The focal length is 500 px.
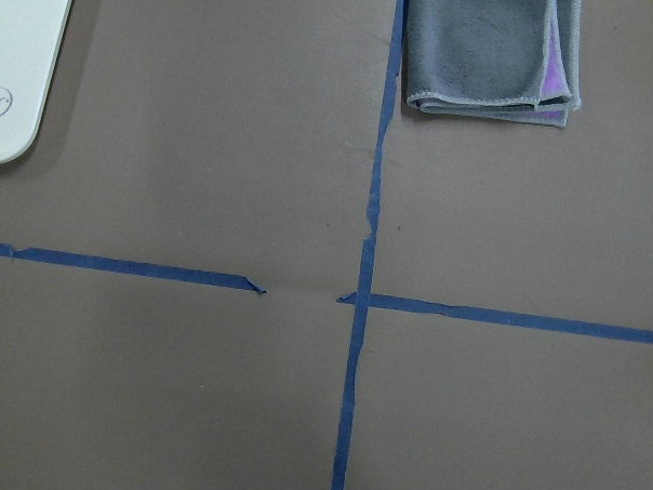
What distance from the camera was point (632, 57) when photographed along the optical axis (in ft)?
1.32

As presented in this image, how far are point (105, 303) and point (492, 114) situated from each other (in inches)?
13.03

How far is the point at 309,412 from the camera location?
1.220 feet

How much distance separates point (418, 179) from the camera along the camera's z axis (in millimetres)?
390

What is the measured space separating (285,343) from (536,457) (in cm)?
20.4

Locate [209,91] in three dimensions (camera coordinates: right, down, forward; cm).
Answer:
(-9.2, -12.1, 39.2)

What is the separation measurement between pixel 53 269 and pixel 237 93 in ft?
0.64

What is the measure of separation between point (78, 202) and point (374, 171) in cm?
22.9

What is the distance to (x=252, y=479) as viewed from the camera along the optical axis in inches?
14.43

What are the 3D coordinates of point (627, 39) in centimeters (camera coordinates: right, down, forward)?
(24.4, -16.7, 40.5)

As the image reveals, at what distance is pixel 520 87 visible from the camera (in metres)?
0.38

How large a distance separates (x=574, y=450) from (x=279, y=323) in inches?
9.39

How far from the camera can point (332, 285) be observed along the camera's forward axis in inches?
14.98

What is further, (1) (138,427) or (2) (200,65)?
(2) (200,65)

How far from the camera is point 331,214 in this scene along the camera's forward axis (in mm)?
385

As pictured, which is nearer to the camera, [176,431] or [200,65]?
[176,431]

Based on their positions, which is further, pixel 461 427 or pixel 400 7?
pixel 400 7

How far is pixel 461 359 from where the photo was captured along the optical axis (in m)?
0.38

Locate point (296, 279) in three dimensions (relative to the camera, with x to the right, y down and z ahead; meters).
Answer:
(-0.023, 0.026, 0.380)

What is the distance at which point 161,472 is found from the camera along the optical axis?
36.5 cm

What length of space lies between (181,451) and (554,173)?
1.159 ft
